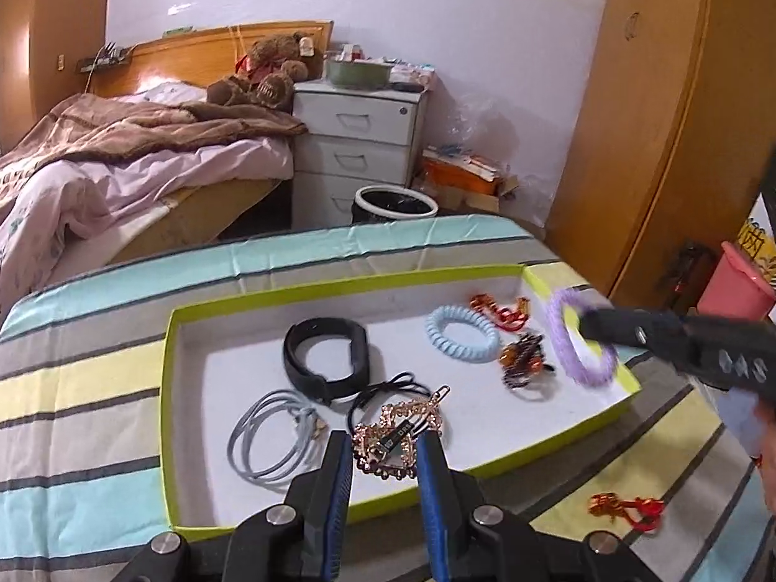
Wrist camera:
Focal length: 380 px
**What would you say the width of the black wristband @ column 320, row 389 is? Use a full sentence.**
The span of the black wristband @ column 320, row 389 from edge to edge is 5.0 cm.

